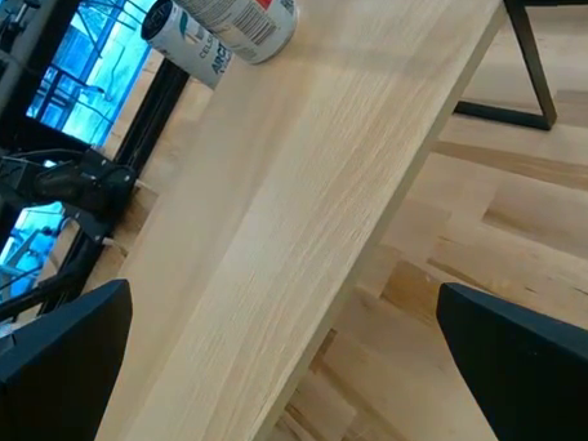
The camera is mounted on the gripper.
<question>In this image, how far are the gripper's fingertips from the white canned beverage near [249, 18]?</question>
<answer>Approx. 235 mm</answer>
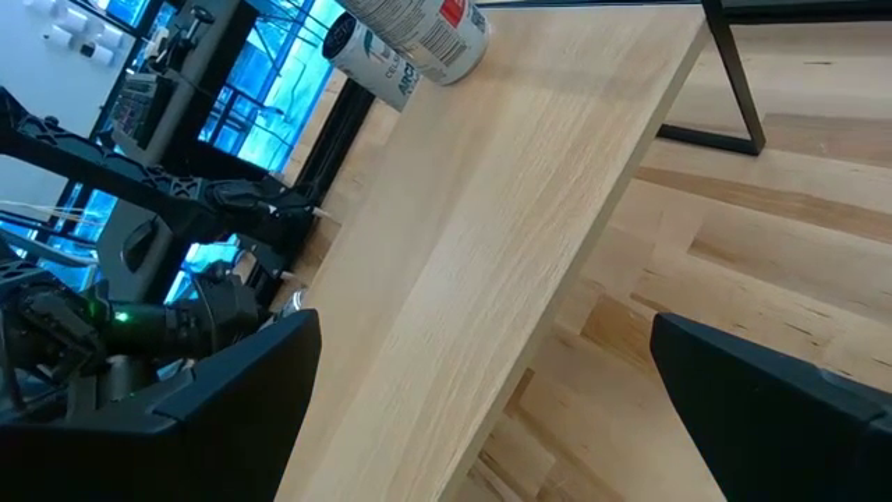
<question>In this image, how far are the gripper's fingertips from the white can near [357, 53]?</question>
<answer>Approx. 418 mm</answer>
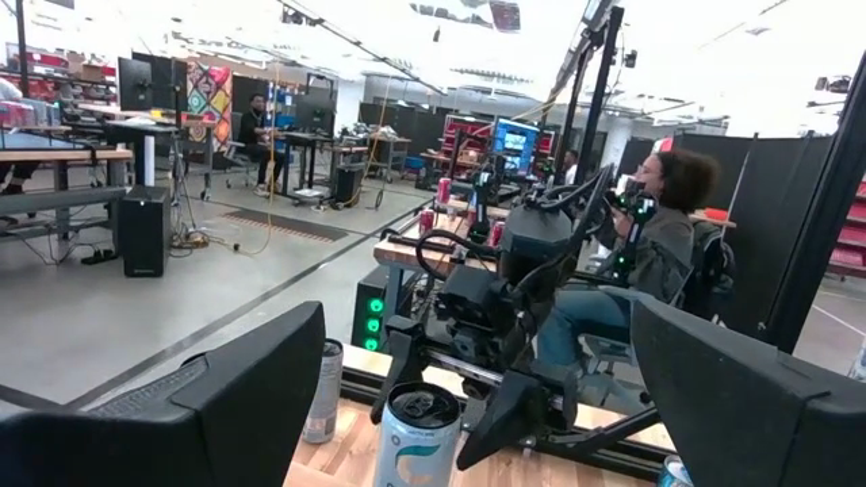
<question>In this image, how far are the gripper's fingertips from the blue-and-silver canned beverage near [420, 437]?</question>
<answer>Approx. 269 mm</answer>
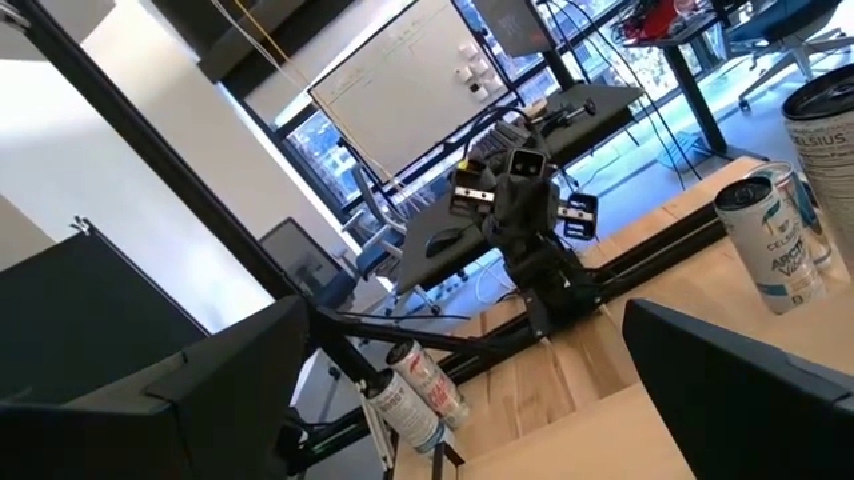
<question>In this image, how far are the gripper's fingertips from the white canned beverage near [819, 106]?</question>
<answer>Approx. 252 mm</answer>
